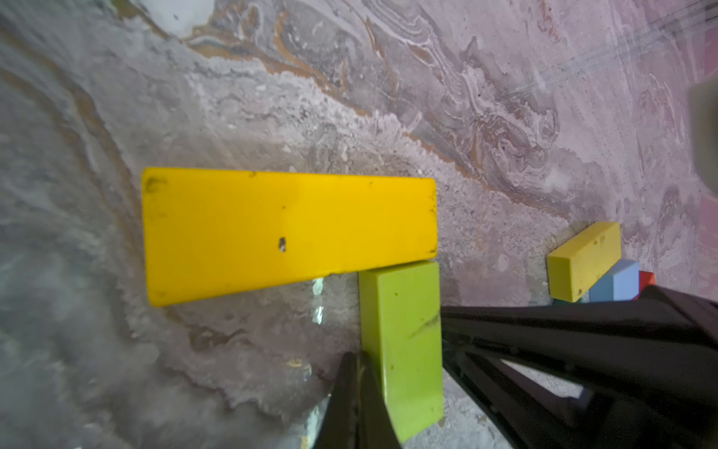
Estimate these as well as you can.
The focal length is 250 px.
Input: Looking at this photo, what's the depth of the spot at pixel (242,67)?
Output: 3.1 inches
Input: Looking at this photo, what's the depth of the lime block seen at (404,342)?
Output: 3.6 inches
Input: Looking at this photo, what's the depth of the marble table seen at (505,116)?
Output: 5.8 inches
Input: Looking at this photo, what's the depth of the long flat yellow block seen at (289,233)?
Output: 2.8 inches
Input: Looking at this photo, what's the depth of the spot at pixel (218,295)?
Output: 2.5 inches
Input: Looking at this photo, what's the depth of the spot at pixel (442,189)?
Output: 4.8 inches
